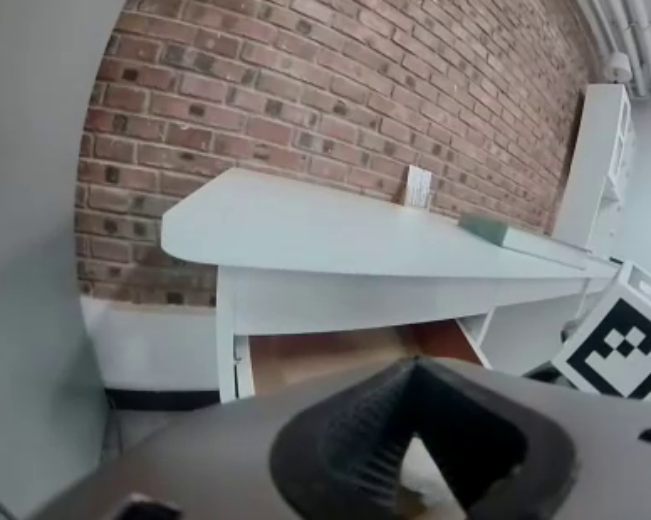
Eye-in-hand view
- Judge whether the spot at column 265, row 400 lies more than 5 centimetres away from the camera.
- yes
- Depth of the spot at column 433, row 190 from the viewer? Round it.
- 82 centimetres
- Given 9 centimetres, is the spot at column 322, row 252 nearer the camera than that?
- no
- What is the true 3D distance from the spot at column 322, row 240 to the spot at column 322, row 252? Round it.
- 2 centimetres
